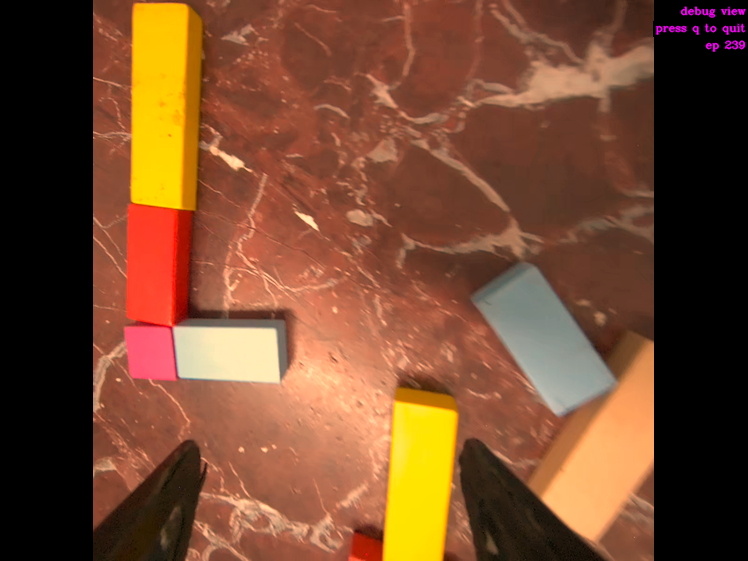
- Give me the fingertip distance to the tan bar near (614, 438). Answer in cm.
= 13.7
